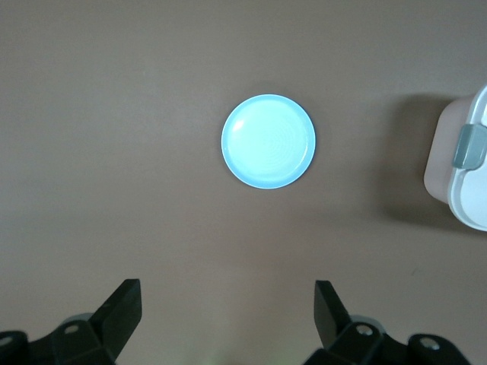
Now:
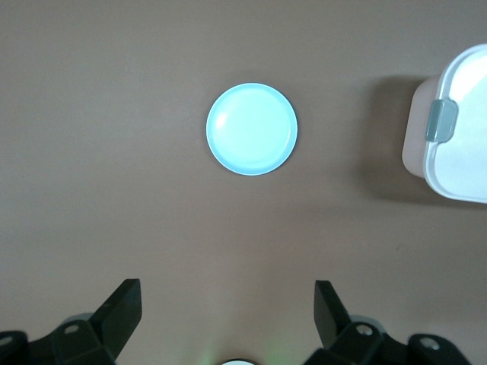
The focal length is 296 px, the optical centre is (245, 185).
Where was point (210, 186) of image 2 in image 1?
[222, 197]
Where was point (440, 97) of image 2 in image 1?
[472, 122]
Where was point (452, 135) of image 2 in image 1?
[482, 163]
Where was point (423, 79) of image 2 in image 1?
[452, 99]
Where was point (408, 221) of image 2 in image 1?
[426, 246]
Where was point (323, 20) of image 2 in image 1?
[349, 33]
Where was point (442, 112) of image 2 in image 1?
[473, 137]
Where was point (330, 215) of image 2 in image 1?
[344, 234]
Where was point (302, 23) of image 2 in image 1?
[327, 35]
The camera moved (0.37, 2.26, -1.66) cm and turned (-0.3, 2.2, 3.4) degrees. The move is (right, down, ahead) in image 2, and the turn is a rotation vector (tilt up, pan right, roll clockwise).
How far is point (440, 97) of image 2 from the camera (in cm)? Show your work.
Match in image 1: (472, 122)
Lens distortion: small
Without the rotation = (472, 122) rotated by (0.3, -2.2, -3.4) degrees = (451, 109)
Disparity in y = 109 - 97 = 12 px
Pixels from centre = 109 - 185 = -76 px
Depth = (focal length × move down - pixels from centre × move ahead) / disparity = (296 × 2.26 - (-76) × (-1.66)) / 12 = (668.96 - 126.16) / 12 = 542.8 / 12 = 45.2 cm
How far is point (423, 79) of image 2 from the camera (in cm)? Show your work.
Match in image 1: (452, 99)
Lens distortion: small
Without the rotation = (452, 99) rotated by (0.3, -2.2, -3.4) degrees = (431, 88)
Disparity in y = 88 - 79 = 9 px, too small to triangulate
Estimated depth ≈ 58.9 cm
